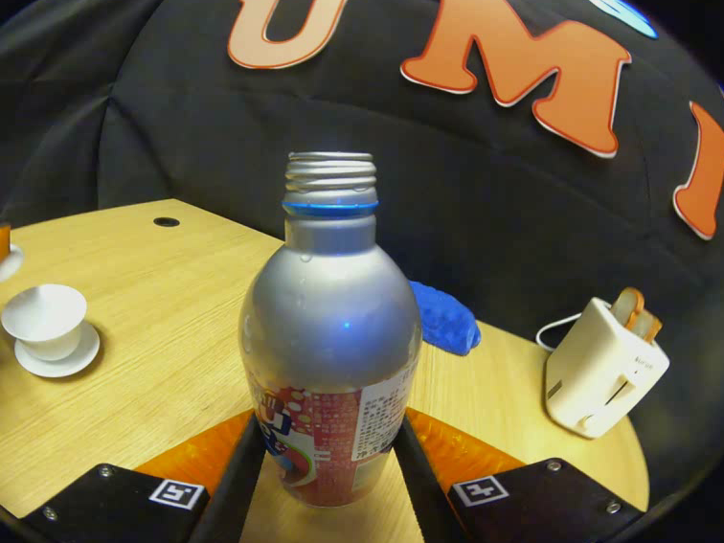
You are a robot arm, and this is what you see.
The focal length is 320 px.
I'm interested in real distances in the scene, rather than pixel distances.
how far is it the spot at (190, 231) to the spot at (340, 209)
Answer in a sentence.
My estimate is 486 mm.
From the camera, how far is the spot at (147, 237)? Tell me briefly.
Around 396 mm.
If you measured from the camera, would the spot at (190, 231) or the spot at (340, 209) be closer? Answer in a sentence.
That's the spot at (340, 209).
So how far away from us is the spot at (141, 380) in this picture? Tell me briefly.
About 178 mm from the camera.
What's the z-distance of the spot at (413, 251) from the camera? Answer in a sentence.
The spot at (413, 251) sits about 469 mm away.
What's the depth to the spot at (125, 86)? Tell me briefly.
Roughly 410 mm.
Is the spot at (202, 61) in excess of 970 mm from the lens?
No
